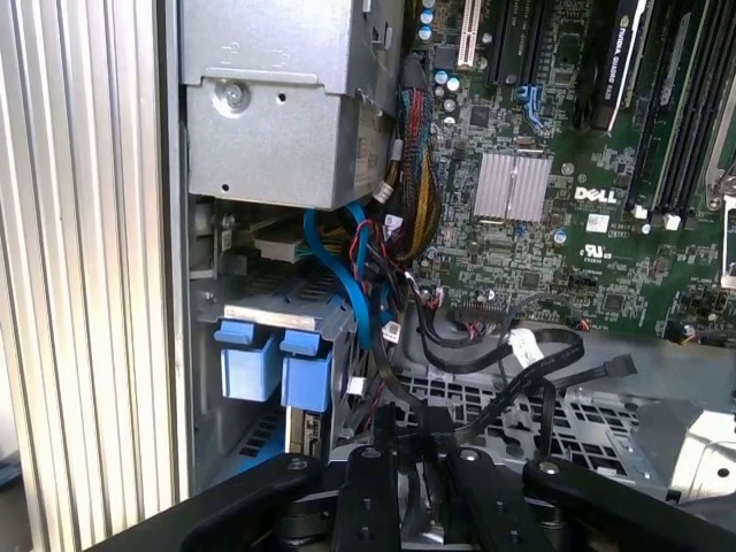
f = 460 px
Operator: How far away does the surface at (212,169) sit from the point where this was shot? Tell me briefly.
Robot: The surface at (212,169) sits about 7.2 in away.
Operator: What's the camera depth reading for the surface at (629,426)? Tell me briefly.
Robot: About 12.4 in from the camera.
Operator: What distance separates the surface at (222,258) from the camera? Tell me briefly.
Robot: I'd say 8.7 in.
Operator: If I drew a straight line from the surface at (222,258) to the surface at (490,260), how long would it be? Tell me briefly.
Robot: About 7.2 in.
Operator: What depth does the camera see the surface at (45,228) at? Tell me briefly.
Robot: About 7.9 in from the camera.
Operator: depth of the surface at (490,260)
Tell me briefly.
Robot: Looks like 12.5 in.
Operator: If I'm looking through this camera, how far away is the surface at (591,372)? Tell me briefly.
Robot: Maybe 12.9 in.
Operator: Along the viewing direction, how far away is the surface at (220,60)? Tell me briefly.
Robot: That's 6.7 in.
